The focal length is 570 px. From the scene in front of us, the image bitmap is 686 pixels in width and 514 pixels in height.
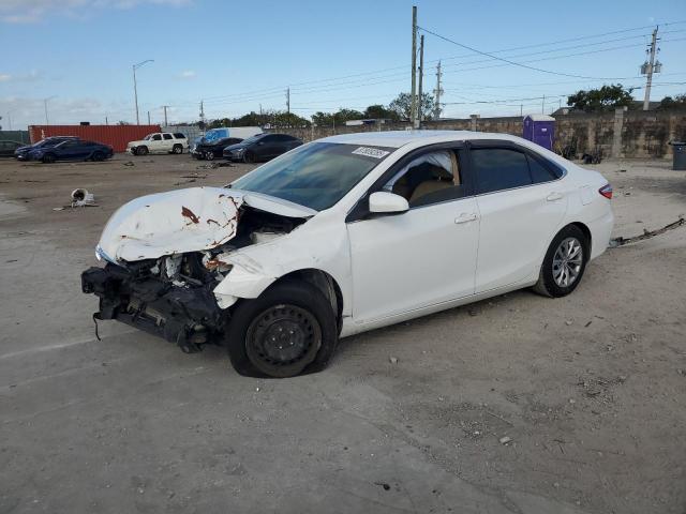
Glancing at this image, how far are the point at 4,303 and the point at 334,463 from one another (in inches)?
165

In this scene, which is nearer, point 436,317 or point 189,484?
point 189,484

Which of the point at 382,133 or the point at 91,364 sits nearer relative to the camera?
the point at 91,364

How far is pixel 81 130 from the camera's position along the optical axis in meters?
48.4

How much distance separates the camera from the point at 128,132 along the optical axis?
50219mm

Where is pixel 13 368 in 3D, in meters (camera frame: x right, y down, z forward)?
(-2.36, 0.80, 4.09)

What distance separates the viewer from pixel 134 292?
3.84m

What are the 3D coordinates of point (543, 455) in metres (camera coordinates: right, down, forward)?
(1.06, 1.05, 3.02)

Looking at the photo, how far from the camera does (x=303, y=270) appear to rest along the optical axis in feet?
12.7

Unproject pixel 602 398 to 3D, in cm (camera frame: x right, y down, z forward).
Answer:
(164, 90, 360)

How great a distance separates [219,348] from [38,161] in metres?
33.1

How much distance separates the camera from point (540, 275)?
5234 mm

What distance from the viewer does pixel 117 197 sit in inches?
567

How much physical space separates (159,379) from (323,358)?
113 cm

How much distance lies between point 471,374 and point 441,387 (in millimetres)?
302

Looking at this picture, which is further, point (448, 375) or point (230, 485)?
point (448, 375)

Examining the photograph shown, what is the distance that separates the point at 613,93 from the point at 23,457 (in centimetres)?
7349

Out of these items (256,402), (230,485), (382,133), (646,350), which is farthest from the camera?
(382,133)

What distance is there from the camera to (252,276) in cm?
351

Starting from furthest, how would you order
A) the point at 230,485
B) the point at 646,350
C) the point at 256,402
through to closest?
the point at 646,350 > the point at 256,402 > the point at 230,485

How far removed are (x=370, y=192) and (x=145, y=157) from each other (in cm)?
3730

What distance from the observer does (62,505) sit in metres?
2.63

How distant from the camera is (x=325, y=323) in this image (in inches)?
151
